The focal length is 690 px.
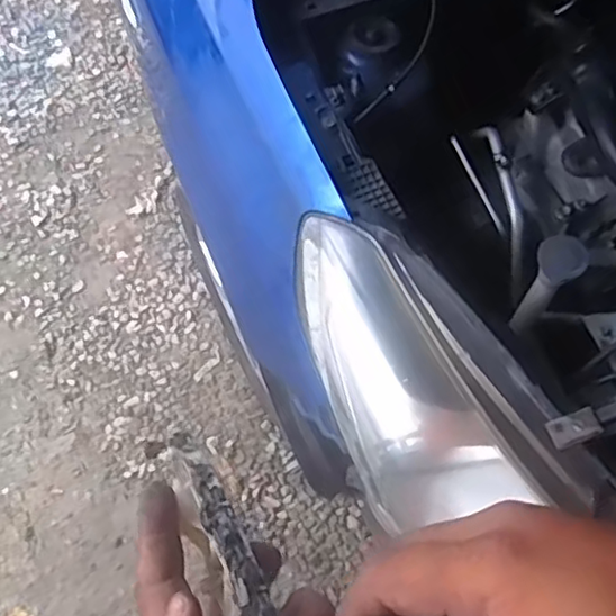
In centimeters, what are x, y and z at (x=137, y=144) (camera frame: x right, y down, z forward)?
(-45.3, -43.5, 188.3)

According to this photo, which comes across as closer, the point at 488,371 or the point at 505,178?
the point at 488,371

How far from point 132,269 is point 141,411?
1.232 ft

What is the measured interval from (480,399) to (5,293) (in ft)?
4.557

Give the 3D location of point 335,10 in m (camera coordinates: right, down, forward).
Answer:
(0.035, -0.363, 0.860)

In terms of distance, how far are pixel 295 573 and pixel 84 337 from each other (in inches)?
29.08

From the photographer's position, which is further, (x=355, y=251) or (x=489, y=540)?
(x=355, y=251)

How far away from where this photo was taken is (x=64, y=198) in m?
1.838

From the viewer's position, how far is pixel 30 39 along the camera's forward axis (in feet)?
6.872

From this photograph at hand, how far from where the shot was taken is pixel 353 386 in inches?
30.03

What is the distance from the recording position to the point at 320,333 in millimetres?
762

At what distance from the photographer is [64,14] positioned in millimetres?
2129

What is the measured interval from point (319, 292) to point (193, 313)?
37.91 inches

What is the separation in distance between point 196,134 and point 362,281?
31.5cm

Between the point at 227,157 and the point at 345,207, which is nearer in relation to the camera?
the point at 345,207

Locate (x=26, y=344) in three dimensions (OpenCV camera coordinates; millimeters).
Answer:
(-669, 90, 1668)

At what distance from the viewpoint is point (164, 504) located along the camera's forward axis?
32.6 cm

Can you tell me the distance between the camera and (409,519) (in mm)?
788

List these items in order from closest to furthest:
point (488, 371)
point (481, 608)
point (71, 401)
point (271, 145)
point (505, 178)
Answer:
1. point (481, 608)
2. point (488, 371)
3. point (271, 145)
4. point (505, 178)
5. point (71, 401)

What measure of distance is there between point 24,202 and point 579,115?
1454mm

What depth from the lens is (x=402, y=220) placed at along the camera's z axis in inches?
29.57

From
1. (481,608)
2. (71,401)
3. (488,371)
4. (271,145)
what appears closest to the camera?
(481,608)

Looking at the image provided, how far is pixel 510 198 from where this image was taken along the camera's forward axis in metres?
0.848
